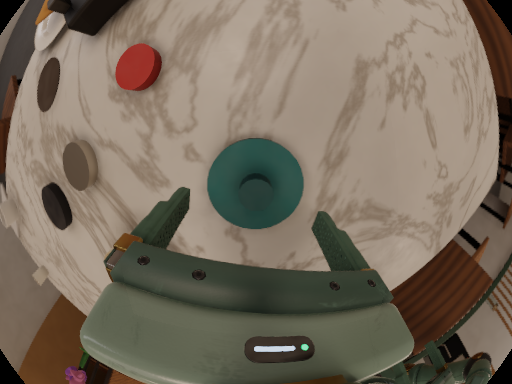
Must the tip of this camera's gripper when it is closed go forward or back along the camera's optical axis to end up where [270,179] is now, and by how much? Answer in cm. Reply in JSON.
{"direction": "forward", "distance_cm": 4.5}

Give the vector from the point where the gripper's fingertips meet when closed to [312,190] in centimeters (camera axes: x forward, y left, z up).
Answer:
(6.1, -7.0, 1.7)

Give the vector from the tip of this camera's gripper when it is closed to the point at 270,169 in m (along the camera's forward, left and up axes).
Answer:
(0.040, -0.017, 0.040)

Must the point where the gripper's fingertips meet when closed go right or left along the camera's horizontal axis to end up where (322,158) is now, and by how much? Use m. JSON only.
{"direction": "right", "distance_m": 0.078}

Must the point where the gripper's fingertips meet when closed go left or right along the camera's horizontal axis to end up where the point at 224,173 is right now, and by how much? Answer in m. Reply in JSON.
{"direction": "left", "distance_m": 0.033}

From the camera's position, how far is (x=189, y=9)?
12.0 cm

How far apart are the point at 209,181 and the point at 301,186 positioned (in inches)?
4.07

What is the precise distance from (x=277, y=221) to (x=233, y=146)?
0.340ft

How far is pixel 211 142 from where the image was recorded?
0.187 meters

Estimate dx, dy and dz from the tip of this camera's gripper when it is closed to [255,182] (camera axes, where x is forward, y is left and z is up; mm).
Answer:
(25, -1, 25)

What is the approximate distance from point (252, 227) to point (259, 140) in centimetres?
10.5

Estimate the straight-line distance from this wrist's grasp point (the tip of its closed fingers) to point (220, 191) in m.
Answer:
0.064

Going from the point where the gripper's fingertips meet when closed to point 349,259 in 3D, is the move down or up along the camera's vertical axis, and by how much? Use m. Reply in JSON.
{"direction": "down", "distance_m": 0.026}

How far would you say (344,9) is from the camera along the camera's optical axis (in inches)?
4.67

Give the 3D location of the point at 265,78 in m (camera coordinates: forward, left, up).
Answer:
(0.161, -0.010, 0.117)

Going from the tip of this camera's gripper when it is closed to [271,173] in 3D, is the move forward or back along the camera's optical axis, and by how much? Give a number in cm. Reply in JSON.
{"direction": "forward", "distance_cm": 4.2}

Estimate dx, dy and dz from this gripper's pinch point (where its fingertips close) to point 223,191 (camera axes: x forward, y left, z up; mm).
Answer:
(49, 35, 16)

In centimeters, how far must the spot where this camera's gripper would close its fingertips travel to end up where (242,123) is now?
9.3

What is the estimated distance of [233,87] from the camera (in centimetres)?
16.5

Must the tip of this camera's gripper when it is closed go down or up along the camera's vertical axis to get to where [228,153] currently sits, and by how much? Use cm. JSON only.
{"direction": "up", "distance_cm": 5.6}
